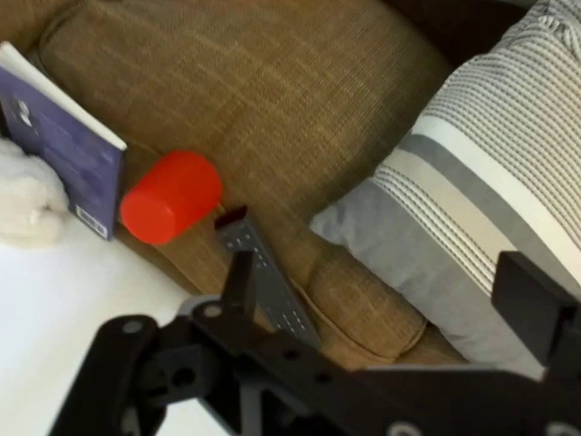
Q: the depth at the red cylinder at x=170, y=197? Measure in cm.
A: 42.1 cm
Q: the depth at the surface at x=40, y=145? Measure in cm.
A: 48.7 cm
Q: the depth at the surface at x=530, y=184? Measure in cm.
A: 42.3 cm
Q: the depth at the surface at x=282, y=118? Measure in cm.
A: 46.9 cm
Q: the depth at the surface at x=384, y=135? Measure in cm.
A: 50.7 cm
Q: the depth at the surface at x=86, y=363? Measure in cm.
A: 9.4 cm
